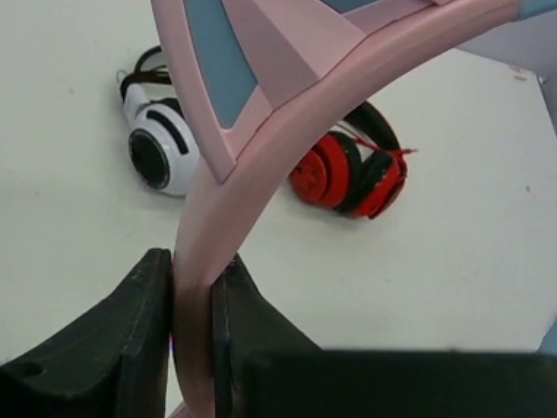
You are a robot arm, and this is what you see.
Query: distance the headband at (328, 31) and the surface at (551, 266)
(a) 174.7 cm
(b) 83.6 cm
Result: (b) 83.6 cm
Query: the camera and the surface at (426, 15) more than 6.9 cm apart?
(a) Yes
(b) No
Result: (a) Yes
Query: What's the distance to the headband at (328, 31) from the camera position?
(a) 32.5 cm
(b) 5.3 cm
(c) 17.7 cm
(d) 9.7 cm
Result: (d) 9.7 cm
Query: Compute the depth of the surface at (464, 215) in camera coordinates.
(a) 138.5 cm
(b) 80.3 cm
(c) 46.6 cm
Result: (b) 80.3 cm
Query: What's the range from the camera to the surface at (3, 310)?
(a) 48.9 cm
(b) 24.4 cm
Result: (a) 48.9 cm
